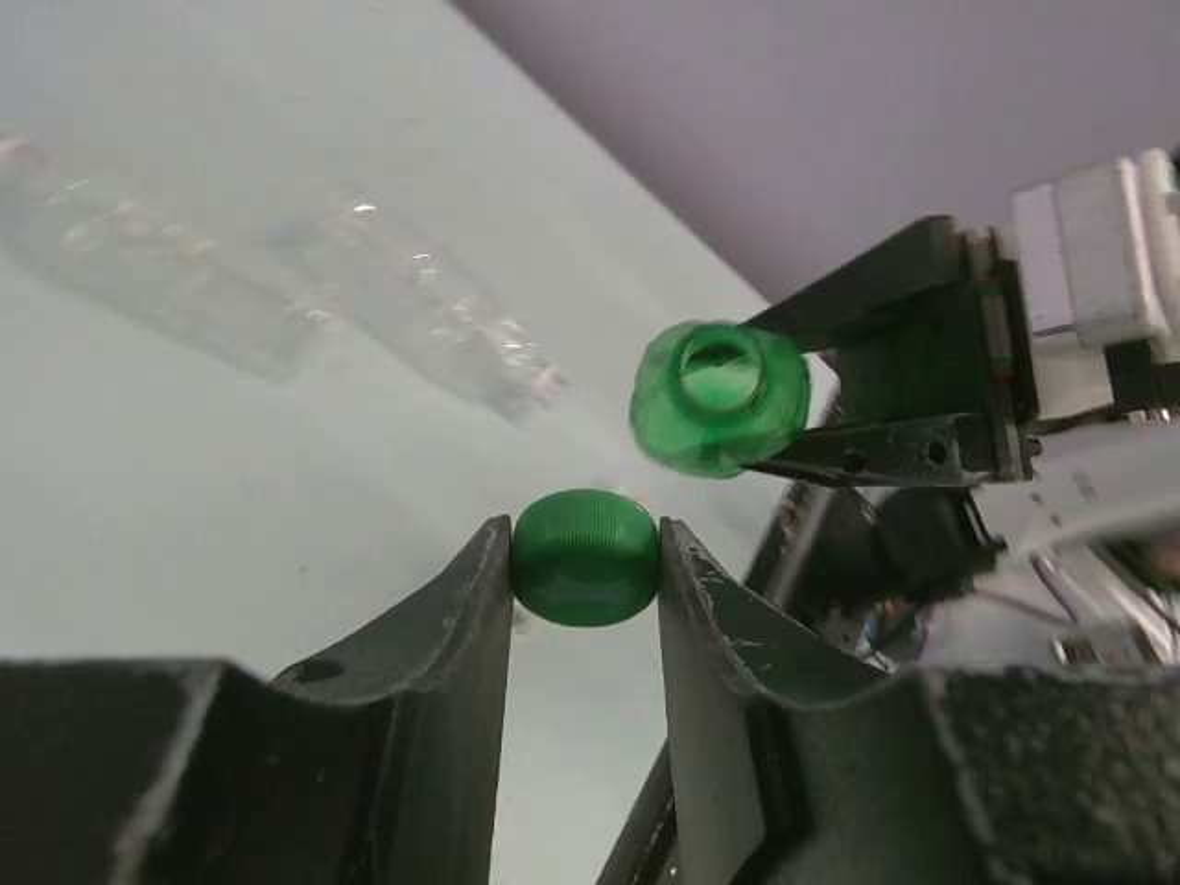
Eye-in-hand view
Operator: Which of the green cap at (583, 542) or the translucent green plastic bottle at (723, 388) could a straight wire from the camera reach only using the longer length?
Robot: the translucent green plastic bottle
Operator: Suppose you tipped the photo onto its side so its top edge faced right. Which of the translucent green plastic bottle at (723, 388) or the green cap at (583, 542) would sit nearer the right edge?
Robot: the translucent green plastic bottle
